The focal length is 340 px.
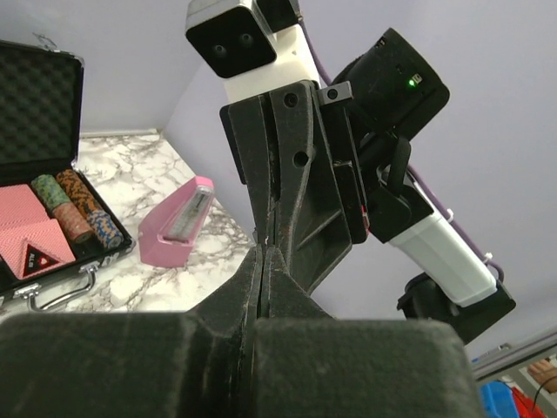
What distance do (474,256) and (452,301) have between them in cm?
7.9

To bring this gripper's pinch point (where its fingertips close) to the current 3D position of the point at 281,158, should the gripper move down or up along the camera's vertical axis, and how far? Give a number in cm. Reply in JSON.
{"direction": "up", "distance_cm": 4.8}

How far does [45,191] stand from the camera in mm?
595

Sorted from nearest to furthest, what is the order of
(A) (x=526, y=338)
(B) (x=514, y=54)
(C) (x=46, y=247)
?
(C) (x=46, y=247)
(B) (x=514, y=54)
(A) (x=526, y=338)

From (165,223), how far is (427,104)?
20.66 inches

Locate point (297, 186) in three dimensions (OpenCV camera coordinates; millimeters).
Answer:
(8, -13, 172)

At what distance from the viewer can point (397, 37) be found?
0.839 feet

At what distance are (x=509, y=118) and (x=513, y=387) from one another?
0.99 metres

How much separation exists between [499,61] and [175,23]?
0.67 meters

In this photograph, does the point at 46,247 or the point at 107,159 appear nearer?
the point at 46,247

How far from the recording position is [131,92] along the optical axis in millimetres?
827

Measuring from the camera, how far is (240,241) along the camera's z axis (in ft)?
3.01

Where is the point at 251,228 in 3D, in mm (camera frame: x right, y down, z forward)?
(-85, 44, 973)

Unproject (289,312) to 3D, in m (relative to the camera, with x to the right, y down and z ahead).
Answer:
(0.002, 0.023, 0.080)

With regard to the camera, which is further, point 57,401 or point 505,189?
point 505,189

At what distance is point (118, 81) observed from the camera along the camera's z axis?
0.77 m

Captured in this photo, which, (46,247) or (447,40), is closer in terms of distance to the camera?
(46,247)

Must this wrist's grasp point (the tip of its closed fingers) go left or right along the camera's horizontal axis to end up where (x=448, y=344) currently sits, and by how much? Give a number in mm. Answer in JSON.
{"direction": "right", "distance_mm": 22}

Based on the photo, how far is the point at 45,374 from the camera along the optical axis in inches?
1.18

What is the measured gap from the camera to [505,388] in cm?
106.3

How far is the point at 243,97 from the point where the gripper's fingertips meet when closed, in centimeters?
11.2

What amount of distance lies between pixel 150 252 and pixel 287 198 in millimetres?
566

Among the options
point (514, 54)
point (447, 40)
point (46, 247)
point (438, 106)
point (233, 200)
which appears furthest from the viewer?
point (233, 200)

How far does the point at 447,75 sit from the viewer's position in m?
0.68

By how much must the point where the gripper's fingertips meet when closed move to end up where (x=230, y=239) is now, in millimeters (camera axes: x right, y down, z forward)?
(-127, 49, 749)

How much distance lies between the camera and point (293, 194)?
0.17 m

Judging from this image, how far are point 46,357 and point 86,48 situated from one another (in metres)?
0.79
